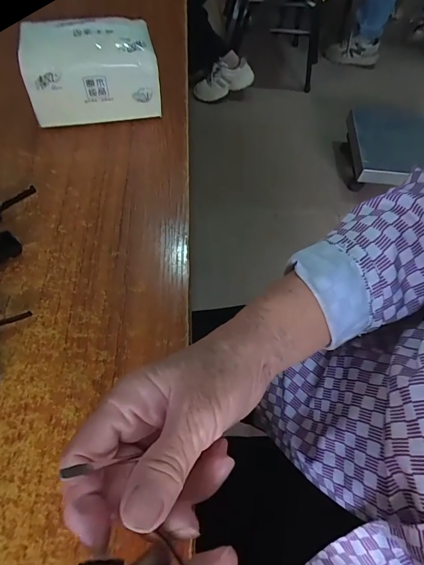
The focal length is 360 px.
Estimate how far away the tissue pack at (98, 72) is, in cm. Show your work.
Edge pixels: (19, 70), (158, 70)
Actual size ≈ 15.2 cm
Apparent size = 158 - 19 = 139 px
Depth = focal length × actual size / apparent size = 360 × 15.2 / 139 = 39.4 cm
